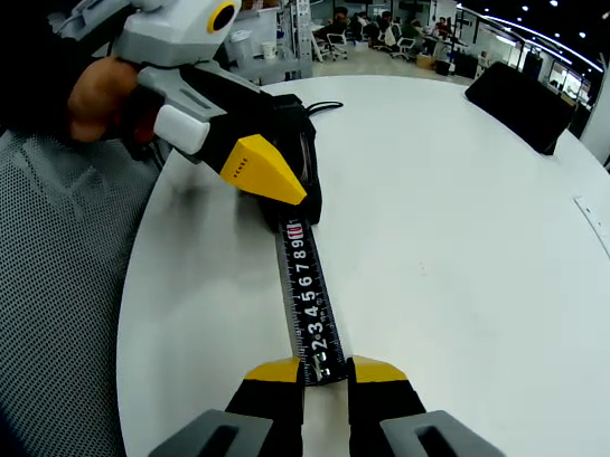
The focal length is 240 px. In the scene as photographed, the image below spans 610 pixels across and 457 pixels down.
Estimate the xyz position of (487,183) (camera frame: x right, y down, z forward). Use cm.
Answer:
(19.8, -5.4, 20.1)

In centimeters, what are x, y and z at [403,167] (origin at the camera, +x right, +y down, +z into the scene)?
(9.9, -6.4, 22.1)

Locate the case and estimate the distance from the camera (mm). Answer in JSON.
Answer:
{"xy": [293, 140], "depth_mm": 141}

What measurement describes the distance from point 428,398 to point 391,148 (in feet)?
0.79

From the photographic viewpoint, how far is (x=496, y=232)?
0.16 meters

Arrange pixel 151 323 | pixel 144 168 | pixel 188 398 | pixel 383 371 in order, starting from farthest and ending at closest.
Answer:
1. pixel 144 168
2. pixel 151 323
3. pixel 188 398
4. pixel 383 371

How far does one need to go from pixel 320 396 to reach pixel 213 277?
4.25 inches

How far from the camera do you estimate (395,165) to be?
222 millimetres

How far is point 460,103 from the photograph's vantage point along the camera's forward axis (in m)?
0.36

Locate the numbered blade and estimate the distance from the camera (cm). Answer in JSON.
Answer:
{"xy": [310, 296], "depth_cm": 12.7}

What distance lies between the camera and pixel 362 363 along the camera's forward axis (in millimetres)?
92

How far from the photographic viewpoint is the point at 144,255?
0.593 ft

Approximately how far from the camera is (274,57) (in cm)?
88.8

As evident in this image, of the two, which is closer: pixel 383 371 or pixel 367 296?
pixel 383 371

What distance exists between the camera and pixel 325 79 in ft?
1.41

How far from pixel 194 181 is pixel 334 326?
0.691 ft

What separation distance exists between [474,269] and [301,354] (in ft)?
0.45

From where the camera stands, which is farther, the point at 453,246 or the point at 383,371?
the point at 453,246

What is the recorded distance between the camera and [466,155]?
0.769 ft
